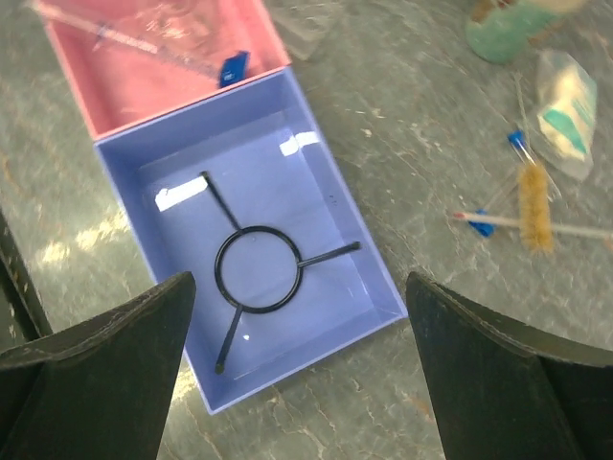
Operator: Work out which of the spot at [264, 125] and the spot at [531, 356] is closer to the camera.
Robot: spot at [531, 356]
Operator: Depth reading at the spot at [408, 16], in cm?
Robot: 40.8
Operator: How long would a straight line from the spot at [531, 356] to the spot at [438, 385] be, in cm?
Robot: 5.3
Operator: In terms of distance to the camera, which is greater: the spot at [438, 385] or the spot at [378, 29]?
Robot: spot at [378, 29]
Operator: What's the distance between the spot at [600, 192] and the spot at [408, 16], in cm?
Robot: 28.3
